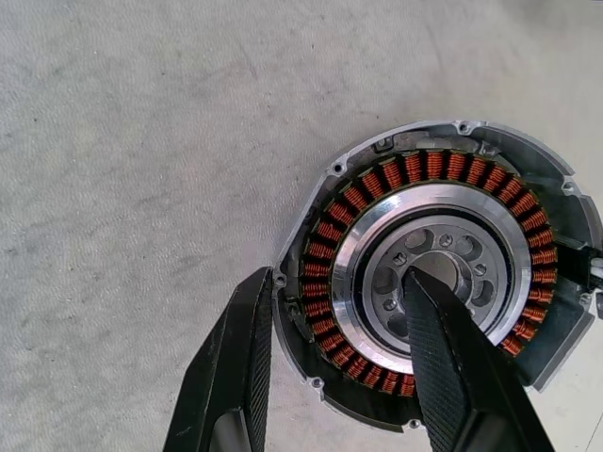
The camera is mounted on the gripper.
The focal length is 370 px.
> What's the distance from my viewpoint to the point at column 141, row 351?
Its depth is about 11.5 centimeters.
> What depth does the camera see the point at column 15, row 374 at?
10.7 centimeters from the camera.
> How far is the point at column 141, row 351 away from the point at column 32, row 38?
My estimate is 9.4 centimeters.
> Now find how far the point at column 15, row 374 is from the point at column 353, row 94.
About 13.4 centimeters.
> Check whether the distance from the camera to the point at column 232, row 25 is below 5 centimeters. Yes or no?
No.
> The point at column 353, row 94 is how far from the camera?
12.4 centimeters.
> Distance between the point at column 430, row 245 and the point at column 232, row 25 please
It comes to 8.7 centimeters.
